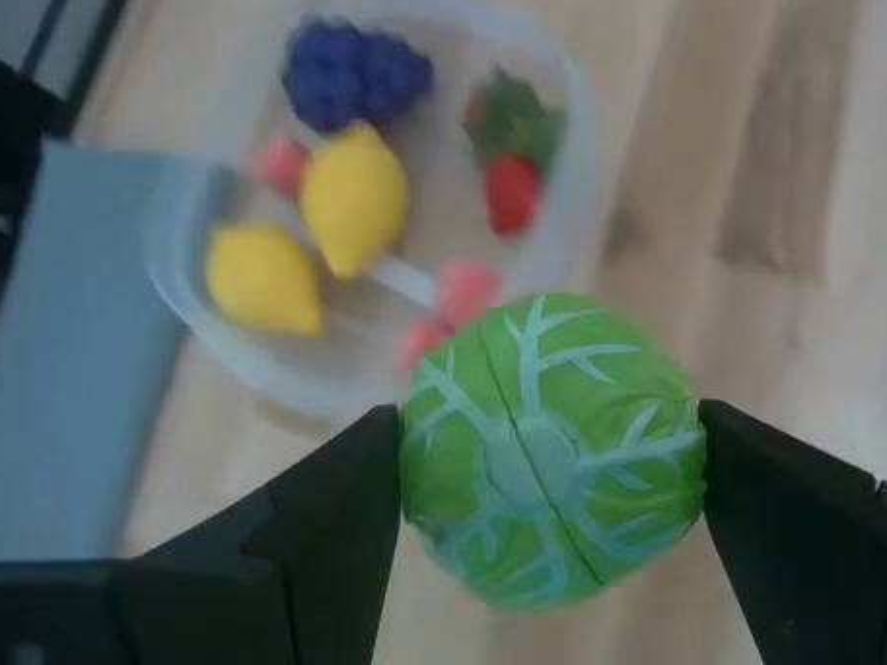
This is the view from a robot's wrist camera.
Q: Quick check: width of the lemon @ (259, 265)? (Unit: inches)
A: 1.8
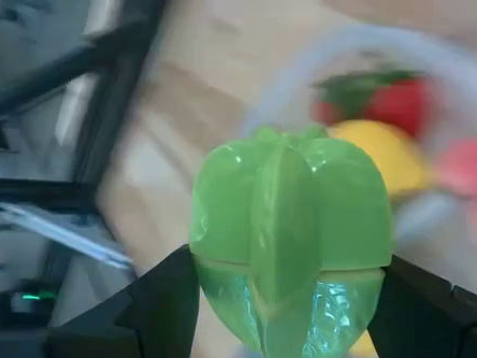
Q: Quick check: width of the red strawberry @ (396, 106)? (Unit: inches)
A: 1.2
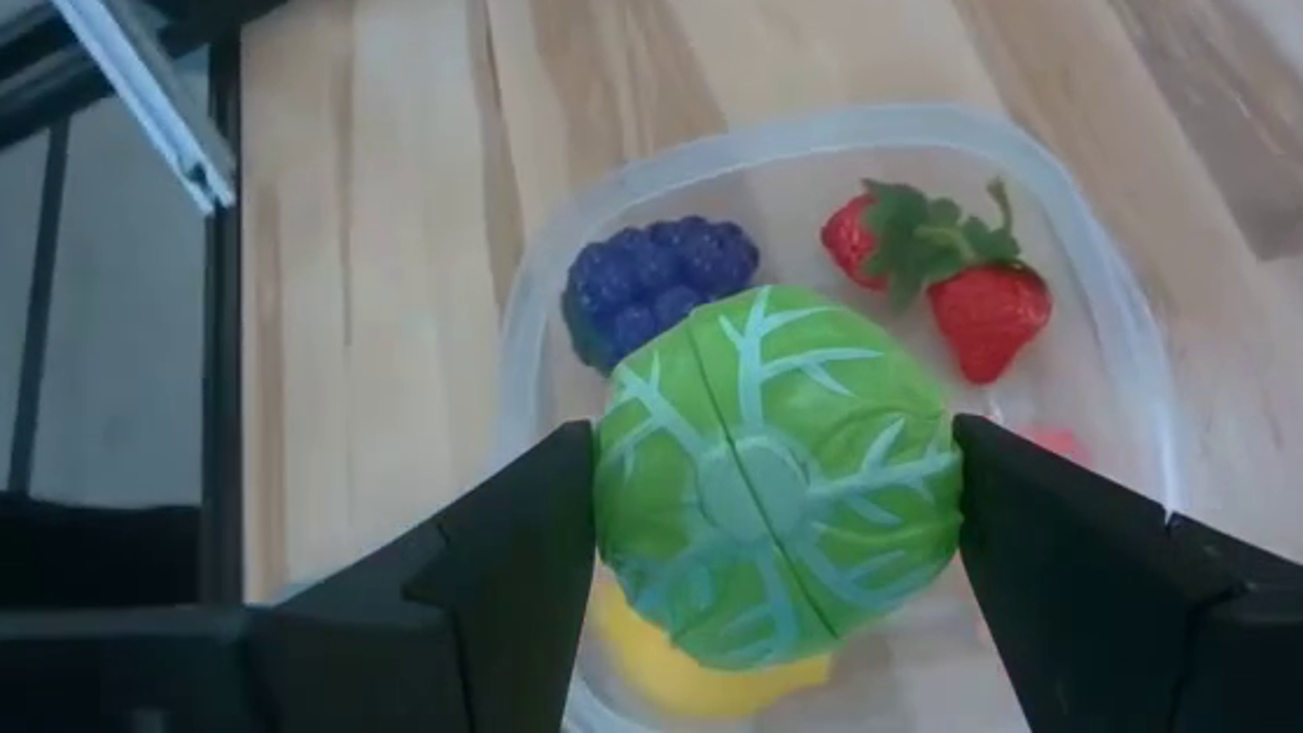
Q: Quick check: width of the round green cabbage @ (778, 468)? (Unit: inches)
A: 1.9
